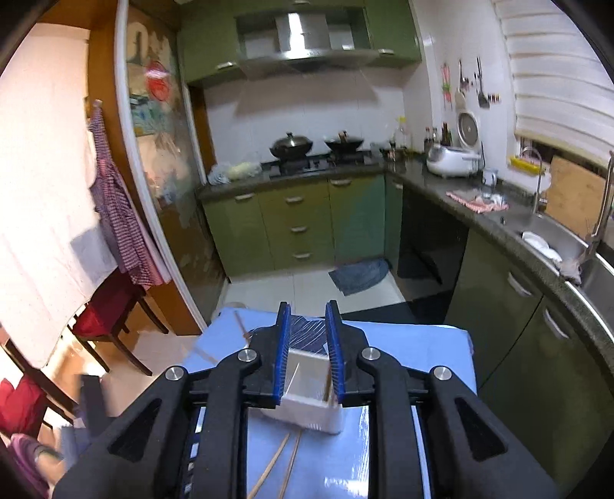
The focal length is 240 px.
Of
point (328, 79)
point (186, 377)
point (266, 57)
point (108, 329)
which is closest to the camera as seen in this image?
point (186, 377)

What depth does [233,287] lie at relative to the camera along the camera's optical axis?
1.857 m

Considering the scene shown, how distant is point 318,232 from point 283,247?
0.282 metres

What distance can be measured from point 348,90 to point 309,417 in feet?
6.958

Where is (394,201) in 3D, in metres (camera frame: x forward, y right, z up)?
(1.420, 0.571, 0.333)

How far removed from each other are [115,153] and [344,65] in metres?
1.647

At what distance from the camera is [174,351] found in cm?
131.6

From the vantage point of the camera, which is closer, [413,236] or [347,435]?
[347,435]

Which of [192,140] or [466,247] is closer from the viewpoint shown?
[466,247]

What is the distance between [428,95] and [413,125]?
1.190 ft

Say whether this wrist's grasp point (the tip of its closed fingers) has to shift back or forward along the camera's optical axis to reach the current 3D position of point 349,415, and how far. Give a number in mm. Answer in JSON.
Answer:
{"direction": "forward", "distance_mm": 196}

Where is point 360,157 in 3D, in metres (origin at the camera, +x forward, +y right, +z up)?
(1.621, 0.409, 0.705)

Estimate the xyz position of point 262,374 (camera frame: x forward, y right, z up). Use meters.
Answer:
(0.070, -0.014, -0.040)

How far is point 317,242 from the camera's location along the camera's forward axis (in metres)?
1.738

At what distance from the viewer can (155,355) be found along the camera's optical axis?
50.58 inches

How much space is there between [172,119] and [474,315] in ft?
6.203

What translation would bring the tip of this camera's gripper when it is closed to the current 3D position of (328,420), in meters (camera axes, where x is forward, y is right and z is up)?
(0.121, 0.029, -0.181)

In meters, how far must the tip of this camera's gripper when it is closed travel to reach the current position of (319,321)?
0.411

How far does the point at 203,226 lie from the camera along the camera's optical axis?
5.114 feet

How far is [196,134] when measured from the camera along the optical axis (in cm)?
148.1

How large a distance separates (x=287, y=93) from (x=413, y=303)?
1839 mm

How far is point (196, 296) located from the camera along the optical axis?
1307mm

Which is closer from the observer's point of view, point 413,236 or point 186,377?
point 186,377

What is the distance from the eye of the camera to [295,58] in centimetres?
114.5

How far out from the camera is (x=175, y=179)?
1214 mm

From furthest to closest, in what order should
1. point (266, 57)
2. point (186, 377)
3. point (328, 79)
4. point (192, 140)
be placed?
point (328, 79)
point (192, 140)
point (266, 57)
point (186, 377)

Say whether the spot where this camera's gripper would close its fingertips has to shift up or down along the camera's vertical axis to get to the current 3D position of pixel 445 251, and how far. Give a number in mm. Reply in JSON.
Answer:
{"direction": "up", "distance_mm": 46}
